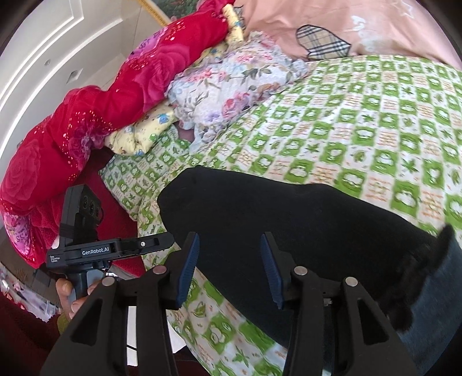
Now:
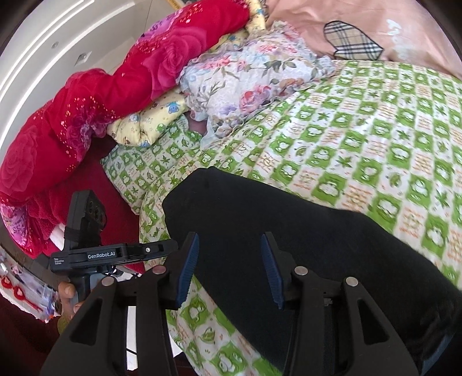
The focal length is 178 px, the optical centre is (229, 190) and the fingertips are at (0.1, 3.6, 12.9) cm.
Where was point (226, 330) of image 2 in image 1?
[215, 301]
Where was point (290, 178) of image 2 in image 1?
[265, 168]
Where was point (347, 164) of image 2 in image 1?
[315, 150]
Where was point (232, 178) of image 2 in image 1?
[215, 172]
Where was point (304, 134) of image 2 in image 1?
[278, 131]
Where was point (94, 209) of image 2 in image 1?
[89, 203]
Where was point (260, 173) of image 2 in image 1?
[240, 167]
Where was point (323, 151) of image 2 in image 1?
[294, 142]
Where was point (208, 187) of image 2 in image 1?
[195, 182]
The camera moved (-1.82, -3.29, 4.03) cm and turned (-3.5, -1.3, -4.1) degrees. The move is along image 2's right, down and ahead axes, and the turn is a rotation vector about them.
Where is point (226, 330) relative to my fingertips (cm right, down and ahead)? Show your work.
In image 1: (215, 301)
Lens distortion: too large to triangulate
Depth by eye: about 15.0 cm
Right of the camera: about -0.3 cm
Down from the camera: about 15.3 cm
Offset = (right, down, depth) - fingertips = (-0.3, 15.3, 15.0) - (0.1, 3.6, 12.9) = (-0.4, 11.7, 2.1) cm
Between the fingers? no
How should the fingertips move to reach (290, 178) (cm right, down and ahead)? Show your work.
In image 1: (265, 168)
Lens distortion: small
Corrected for the turn = (265, 168) rotated by (3.5, 1.3, 4.1) degrees = (271, 160)
Disparity in x = 271 - 290 = -19 px
Pixels from centre = 271 - 229 = 42 px
Depth = (focal length * move right - pixels from centre * move ahead) / disparity = (178 * (-1.82) - 42 * 4.03) / (-19) = (-323.96 - 169.26) / (-19) = -493.22 / (-19) = 26.0 cm
Right of the camera: about 9.3 cm
Down from the camera: about -1.8 cm
Offset = (right, down, depth) - fingertips = (9.3, -1.8, 26.0) - (0.1, 3.6, 12.9) = (9.2, -5.4, 13.1) cm
Between the fingers? no
